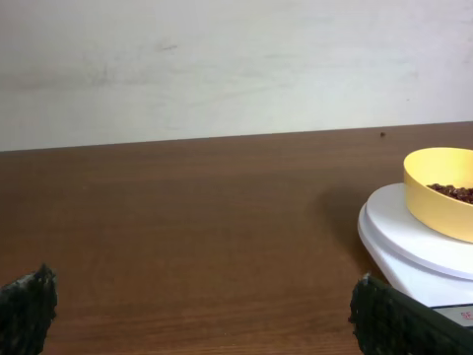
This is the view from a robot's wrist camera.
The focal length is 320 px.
The bowl at pixel (460, 212) lies to the gripper's right.
The z-distance from the camera to the bowl at pixel (460, 212) is ten inches.
